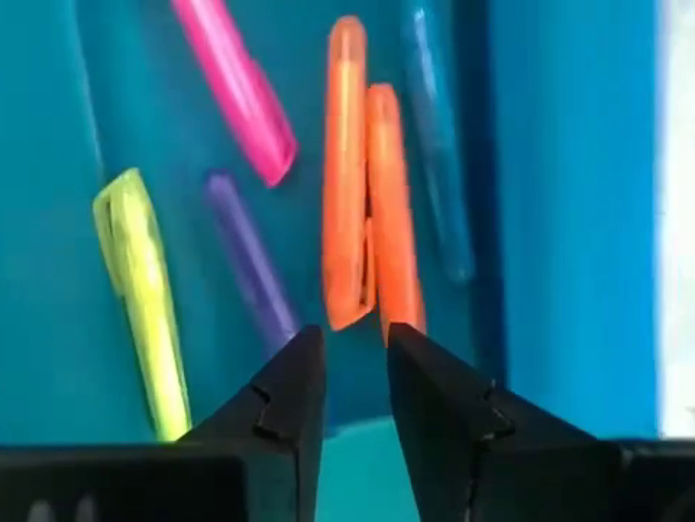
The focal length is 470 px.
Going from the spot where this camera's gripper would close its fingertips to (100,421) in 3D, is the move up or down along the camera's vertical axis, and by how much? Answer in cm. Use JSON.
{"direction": "down", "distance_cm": 1.9}

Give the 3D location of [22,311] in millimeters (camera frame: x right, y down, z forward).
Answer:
(-64, 10, 87)

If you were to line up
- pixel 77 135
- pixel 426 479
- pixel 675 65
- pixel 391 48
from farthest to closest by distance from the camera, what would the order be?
pixel 675 65 → pixel 391 48 → pixel 77 135 → pixel 426 479

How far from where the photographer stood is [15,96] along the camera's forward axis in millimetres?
93

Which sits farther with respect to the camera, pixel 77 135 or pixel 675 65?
pixel 675 65

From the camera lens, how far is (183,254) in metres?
0.14

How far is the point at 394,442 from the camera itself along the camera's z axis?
0.16 m

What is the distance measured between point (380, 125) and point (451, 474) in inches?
3.69

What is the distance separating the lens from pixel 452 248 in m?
0.15

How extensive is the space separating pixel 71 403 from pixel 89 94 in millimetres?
81

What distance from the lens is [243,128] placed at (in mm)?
127

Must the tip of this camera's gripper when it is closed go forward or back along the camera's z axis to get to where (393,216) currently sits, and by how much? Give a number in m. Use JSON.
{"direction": "forward", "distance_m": 0.025}

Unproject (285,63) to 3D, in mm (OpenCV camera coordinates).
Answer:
(-18, -57, 135)

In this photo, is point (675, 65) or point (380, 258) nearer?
point (380, 258)

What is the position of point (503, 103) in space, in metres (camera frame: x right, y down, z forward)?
(0.042, -0.043, 0.132)

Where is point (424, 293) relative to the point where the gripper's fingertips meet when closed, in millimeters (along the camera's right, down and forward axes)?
(22, -8, 43)

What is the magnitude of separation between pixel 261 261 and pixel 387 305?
0.04 m

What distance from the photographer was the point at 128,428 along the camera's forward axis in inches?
4.68

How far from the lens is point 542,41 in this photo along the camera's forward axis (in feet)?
0.38

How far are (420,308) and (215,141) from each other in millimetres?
78

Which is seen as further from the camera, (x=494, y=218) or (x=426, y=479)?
(x=494, y=218)

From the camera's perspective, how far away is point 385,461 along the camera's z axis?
0.16 m

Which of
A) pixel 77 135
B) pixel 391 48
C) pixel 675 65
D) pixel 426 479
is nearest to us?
pixel 426 479

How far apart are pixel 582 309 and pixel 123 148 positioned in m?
0.13

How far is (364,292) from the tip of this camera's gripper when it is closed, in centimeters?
3.2

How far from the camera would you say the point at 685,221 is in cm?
18.3

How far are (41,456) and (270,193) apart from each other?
0.11m
